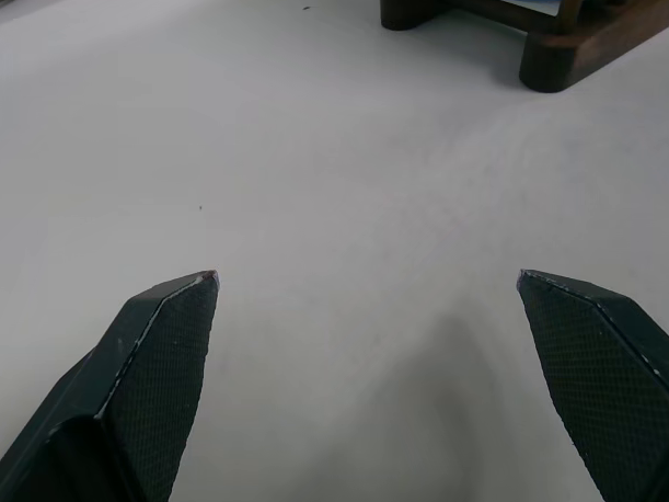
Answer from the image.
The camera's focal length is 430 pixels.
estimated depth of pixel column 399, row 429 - 0.10 metres.
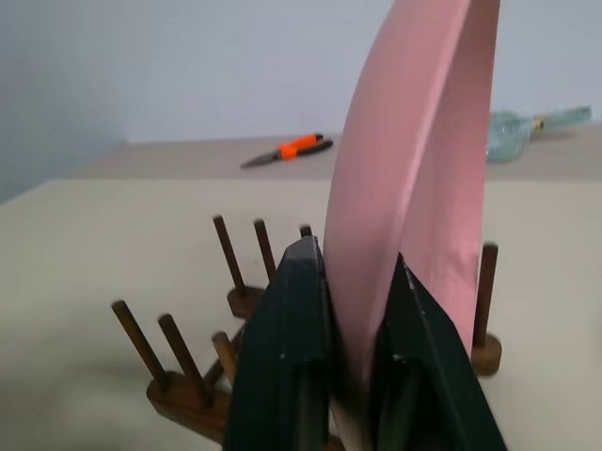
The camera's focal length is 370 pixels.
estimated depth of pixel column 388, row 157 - 0.06 metres.
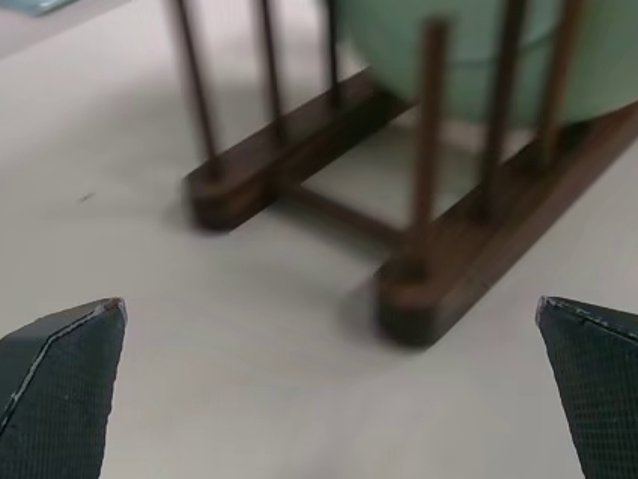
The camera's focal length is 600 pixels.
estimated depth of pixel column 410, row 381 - 0.18 metres.
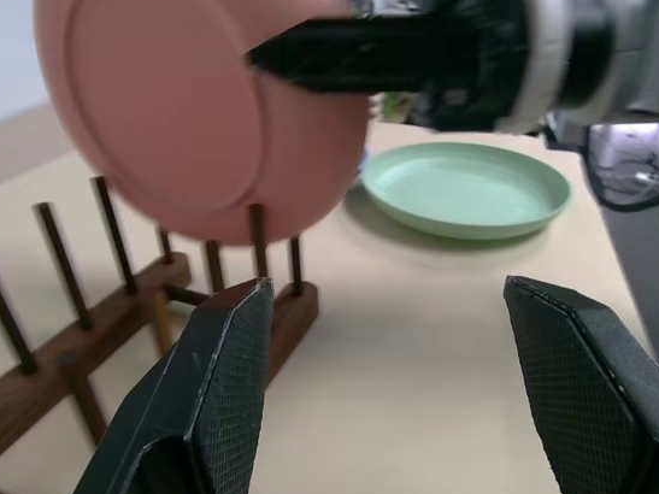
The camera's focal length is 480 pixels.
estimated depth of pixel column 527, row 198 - 0.46 metres.
